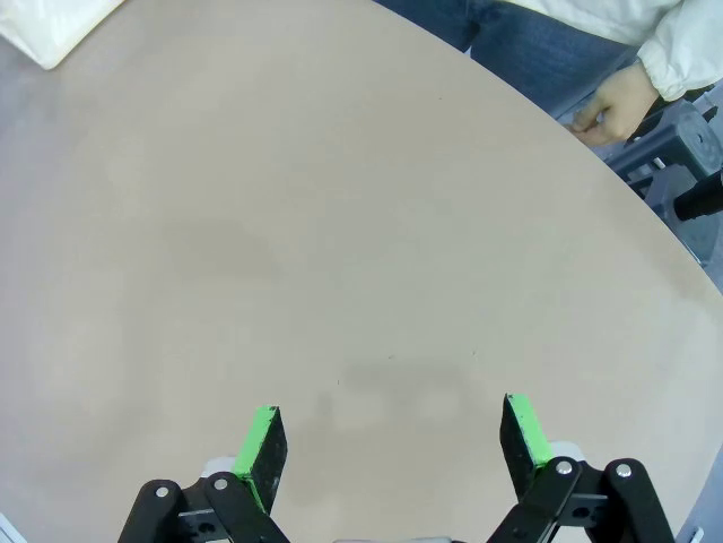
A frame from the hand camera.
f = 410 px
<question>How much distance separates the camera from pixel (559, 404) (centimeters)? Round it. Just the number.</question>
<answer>28</answer>
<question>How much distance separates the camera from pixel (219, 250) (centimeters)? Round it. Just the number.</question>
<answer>28</answer>
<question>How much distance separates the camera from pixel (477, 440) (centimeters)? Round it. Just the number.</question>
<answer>27</answer>
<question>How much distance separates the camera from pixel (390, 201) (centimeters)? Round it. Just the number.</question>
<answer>30</answer>
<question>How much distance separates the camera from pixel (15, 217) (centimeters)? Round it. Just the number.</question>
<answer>26</answer>
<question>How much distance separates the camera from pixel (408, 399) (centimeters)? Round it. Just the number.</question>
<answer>27</answer>
